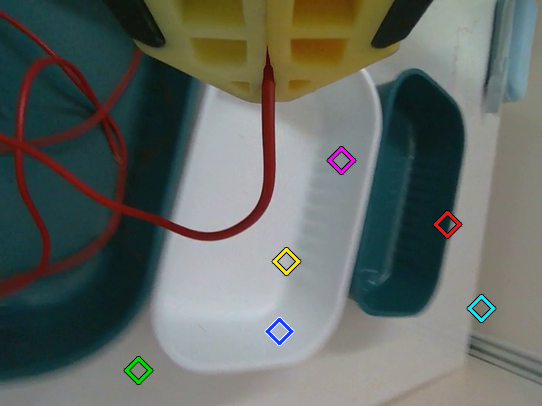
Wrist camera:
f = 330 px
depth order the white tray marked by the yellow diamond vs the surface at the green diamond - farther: The white tray marked by the yellow diamond.
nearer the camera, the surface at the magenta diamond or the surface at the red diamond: The surface at the magenta diamond.
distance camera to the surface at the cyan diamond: 67.3 centimeters.
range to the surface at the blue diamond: 27.9 centimeters.
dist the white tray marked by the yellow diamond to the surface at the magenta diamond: 10.8 centimeters.
